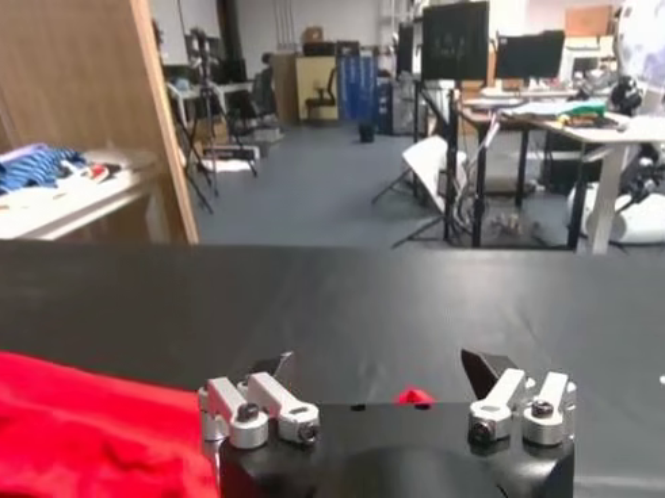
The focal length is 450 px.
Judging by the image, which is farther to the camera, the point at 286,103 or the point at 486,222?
the point at 286,103

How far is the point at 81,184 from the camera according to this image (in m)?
1.01

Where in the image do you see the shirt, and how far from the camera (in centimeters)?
(46, 421), 30.4 centimeters

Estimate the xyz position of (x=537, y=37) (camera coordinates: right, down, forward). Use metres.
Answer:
(1.632, -1.689, 3.460)

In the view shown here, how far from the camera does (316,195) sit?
3.70 meters

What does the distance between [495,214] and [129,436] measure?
294.0 cm

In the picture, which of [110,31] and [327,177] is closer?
[110,31]

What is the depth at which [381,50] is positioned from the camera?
22.507 ft

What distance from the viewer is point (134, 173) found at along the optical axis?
114.6 centimetres

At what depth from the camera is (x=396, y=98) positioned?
19.712 ft

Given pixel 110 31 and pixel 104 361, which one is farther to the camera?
pixel 110 31

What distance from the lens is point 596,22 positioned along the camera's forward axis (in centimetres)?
579.0

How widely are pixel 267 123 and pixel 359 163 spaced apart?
6.534ft

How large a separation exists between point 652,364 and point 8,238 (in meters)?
0.94

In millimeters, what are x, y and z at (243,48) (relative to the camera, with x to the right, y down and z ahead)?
(-1376, -3117, 7025)

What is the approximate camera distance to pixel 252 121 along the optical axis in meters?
6.02

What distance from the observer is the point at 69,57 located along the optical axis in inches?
53.99

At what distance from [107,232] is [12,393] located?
108.7 cm
